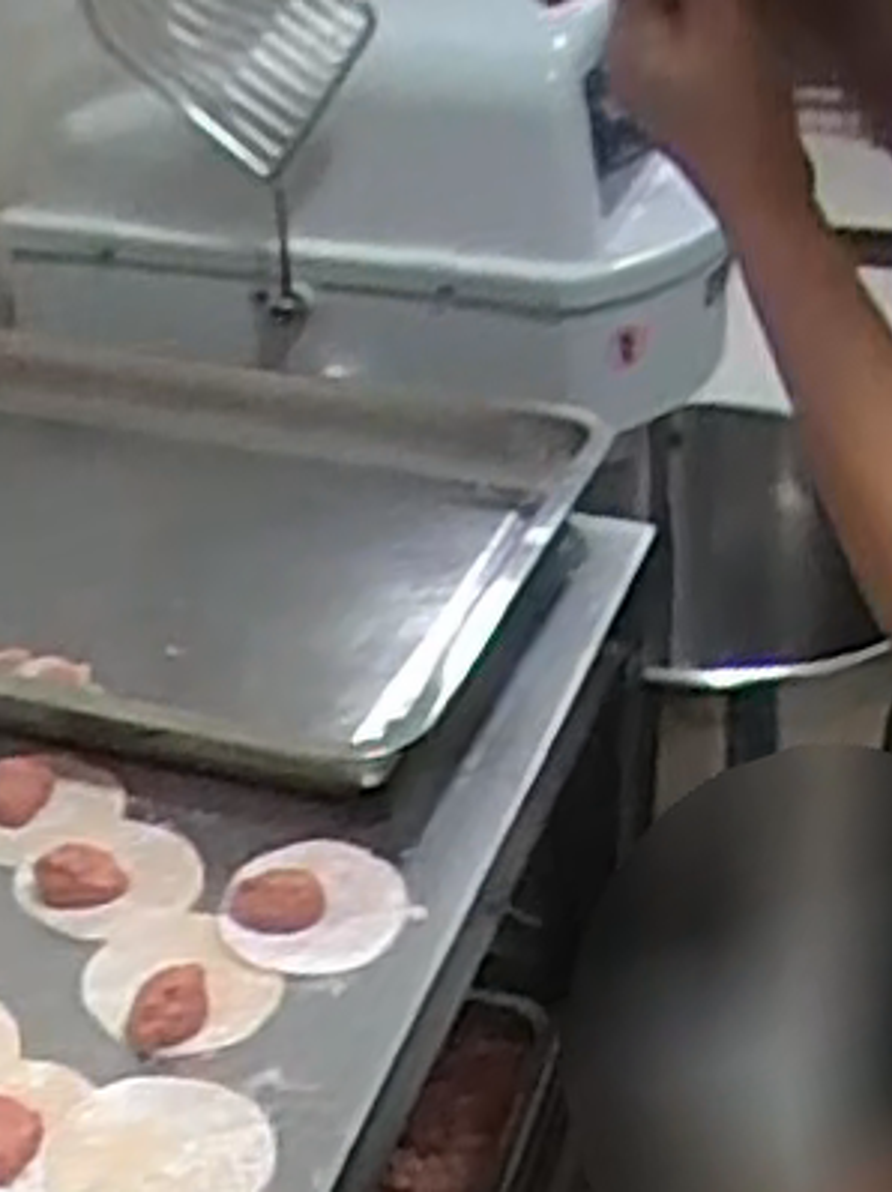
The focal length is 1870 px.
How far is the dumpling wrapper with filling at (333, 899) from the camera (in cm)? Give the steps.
Opposite edges: (217, 914), (425, 912)
Real span ≈ 9.3 cm
Span in the image = √((425 − 217)² + (914 − 912)²) = 208 px
Distance = focal length × real span / span in the image = 1870 × 9.3 / 208 = 83.6 cm
